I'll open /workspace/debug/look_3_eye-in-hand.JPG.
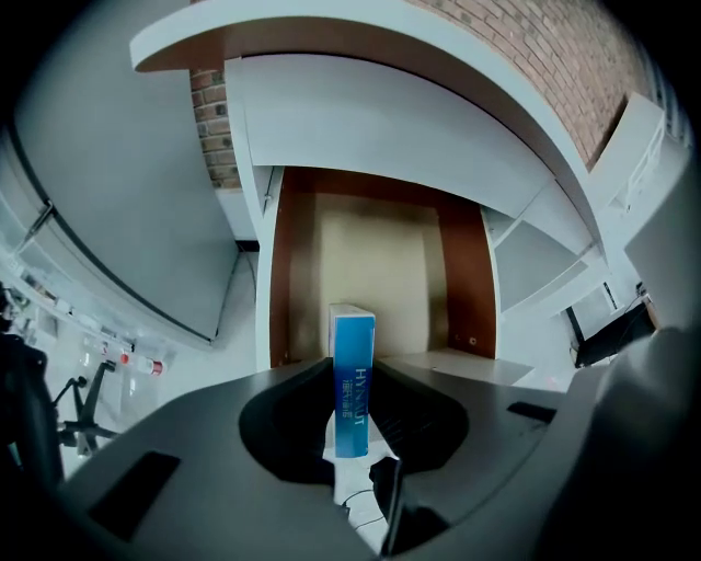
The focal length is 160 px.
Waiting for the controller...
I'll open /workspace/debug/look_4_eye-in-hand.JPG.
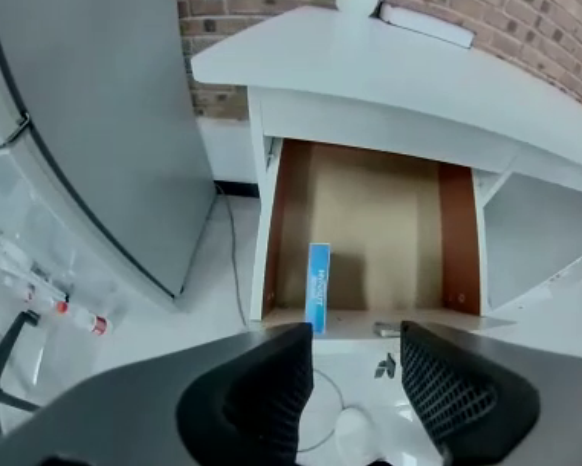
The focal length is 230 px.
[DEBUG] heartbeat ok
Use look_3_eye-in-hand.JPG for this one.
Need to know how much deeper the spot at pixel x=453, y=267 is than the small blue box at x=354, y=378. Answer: about 19.1 cm
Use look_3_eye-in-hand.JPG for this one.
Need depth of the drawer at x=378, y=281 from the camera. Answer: about 28.8 cm
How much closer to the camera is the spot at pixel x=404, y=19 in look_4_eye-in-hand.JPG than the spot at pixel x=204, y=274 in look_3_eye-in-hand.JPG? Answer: 18.8 cm
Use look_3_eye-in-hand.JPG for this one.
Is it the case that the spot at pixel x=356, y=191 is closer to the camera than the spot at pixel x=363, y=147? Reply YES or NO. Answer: NO
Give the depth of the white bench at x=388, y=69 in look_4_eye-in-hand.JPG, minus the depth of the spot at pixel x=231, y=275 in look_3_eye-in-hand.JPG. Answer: -63.6 cm
